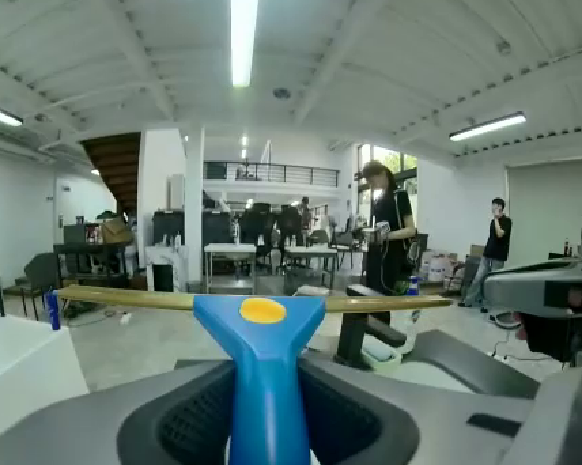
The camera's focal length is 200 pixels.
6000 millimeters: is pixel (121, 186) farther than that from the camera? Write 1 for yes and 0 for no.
0

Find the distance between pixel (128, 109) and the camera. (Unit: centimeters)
Roughly 254.5 centimeters.

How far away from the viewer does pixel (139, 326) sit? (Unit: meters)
Roughly 1.821 meters.

